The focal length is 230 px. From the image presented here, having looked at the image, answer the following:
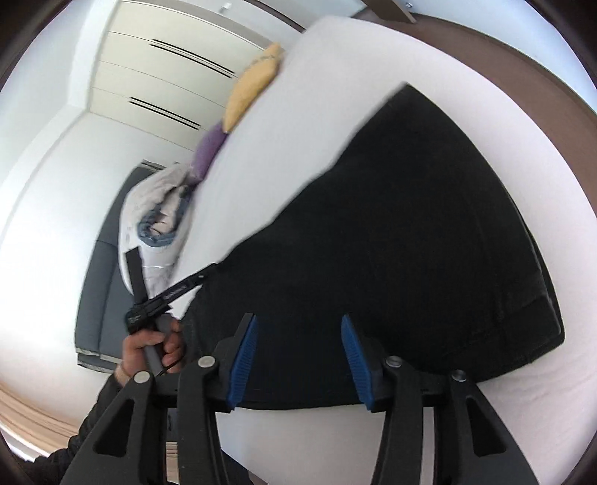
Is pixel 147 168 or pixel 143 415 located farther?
pixel 147 168

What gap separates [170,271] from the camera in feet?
3.68

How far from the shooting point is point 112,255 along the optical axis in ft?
4.87

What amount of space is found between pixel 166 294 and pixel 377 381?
0.29m

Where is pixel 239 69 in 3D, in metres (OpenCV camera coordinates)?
(-0.766, -2.453, 2.228)

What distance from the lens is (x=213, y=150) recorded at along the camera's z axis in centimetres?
110.0

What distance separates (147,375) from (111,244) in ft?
6.95

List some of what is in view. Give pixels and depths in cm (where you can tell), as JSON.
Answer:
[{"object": "cream wardrobe", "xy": [163, 71]}, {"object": "dark grey sofa", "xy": [100, 261], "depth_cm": 139.4}]

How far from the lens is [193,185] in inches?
55.13

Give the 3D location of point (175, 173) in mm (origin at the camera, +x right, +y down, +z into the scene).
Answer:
(-803, -542, 1295)

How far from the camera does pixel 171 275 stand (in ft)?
3.73

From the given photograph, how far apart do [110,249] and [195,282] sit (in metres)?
1.86

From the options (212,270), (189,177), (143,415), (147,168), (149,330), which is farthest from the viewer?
(147,168)

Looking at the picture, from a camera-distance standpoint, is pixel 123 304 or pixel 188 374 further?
pixel 123 304

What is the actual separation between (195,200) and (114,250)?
107.2cm

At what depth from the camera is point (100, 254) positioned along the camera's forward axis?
4.608 ft

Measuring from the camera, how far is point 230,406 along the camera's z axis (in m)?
0.06

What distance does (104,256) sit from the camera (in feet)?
4.69
